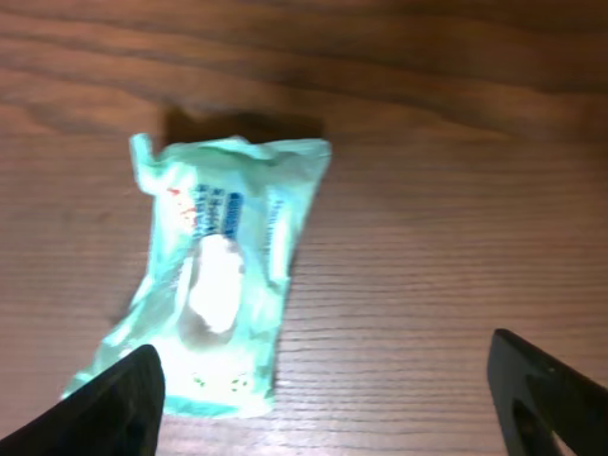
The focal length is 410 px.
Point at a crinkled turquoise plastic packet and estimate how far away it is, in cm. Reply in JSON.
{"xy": [231, 185], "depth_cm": 14.4}
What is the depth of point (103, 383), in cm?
7.5
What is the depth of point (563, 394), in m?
0.067
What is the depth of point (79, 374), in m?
0.189
